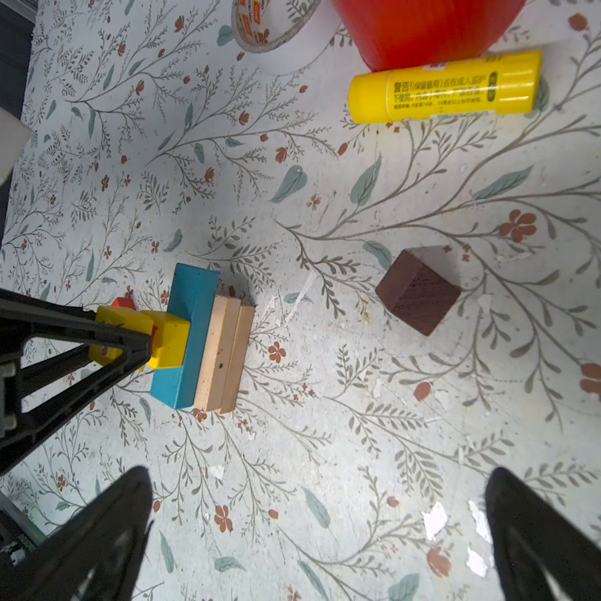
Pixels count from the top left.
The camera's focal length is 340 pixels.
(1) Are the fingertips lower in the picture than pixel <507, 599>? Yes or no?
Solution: No.
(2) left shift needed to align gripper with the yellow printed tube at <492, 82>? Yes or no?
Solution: No.
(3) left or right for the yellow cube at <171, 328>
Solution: Left.
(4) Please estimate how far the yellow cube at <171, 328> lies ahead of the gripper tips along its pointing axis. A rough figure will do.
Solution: 12 cm.
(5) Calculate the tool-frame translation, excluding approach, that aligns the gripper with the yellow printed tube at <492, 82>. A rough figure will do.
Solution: Right 8 cm and up 10 cm.
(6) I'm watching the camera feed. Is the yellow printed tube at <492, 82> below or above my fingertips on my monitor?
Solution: Above.
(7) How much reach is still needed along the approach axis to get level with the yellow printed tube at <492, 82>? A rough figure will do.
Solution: 12 cm.
